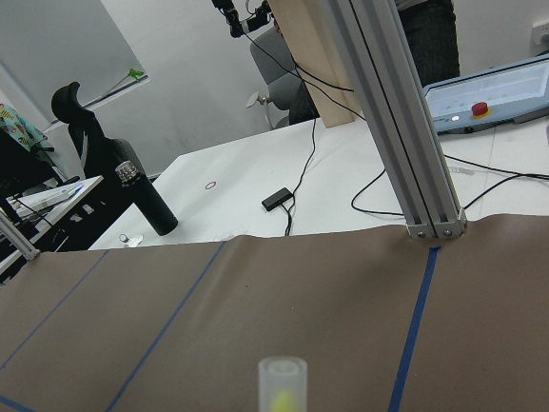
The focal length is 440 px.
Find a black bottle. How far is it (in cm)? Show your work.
Position in the image: (150, 203)
Opposite edges: (121, 163), (170, 231)
Size in pixels = √((170 - 121)² + (231 - 163)²) = 84 px
Physical size ≈ 23.3 cm
Distance = focal length · physical size / size in pixels = 440 · 23.3 / 84 = 122.0 cm
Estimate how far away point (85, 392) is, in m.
0.69
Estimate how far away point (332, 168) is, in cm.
109.1
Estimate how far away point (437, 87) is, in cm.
108.4
